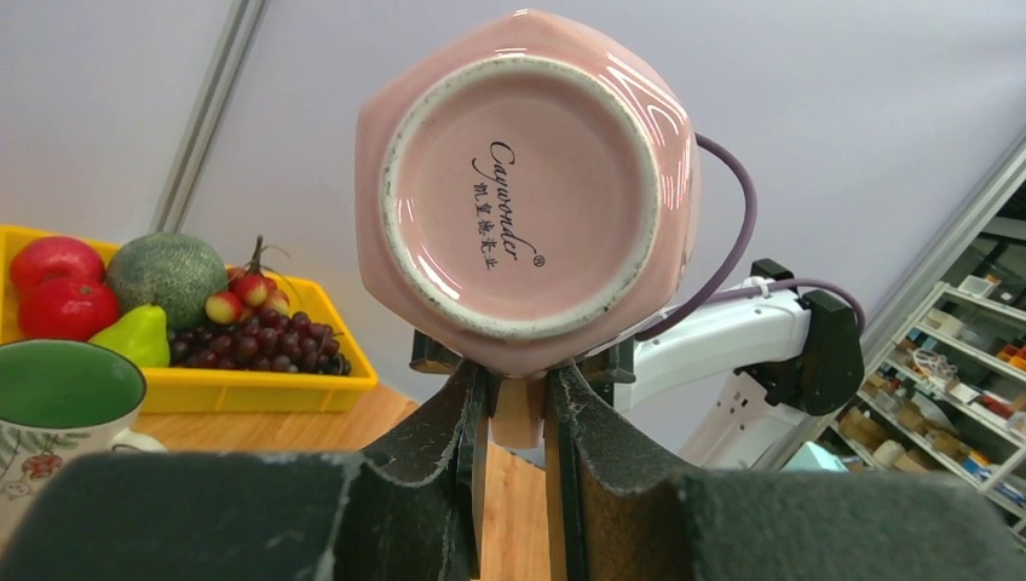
Before the grasp: does the mug at x=529, y=154 fit within a 5 centimeters grip aperture? Answer yes or no.
No.
Which is closer to where the photo was taken from, the yellow fruit bin or the mug at x=529, y=154?
The mug is nearer the lens.
